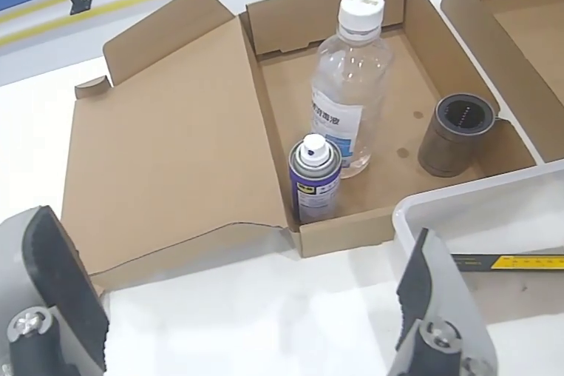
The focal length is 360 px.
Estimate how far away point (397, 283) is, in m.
0.330
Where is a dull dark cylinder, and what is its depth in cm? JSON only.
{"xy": [454, 135], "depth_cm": 31.2}
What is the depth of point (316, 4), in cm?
44.5
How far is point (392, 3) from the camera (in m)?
0.445
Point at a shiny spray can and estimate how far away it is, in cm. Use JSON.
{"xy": [316, 179], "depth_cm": 28.9}
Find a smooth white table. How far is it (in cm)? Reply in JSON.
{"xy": [218, 340], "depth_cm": 33.6}
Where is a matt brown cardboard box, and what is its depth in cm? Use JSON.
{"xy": [188, 162], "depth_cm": 38.2}
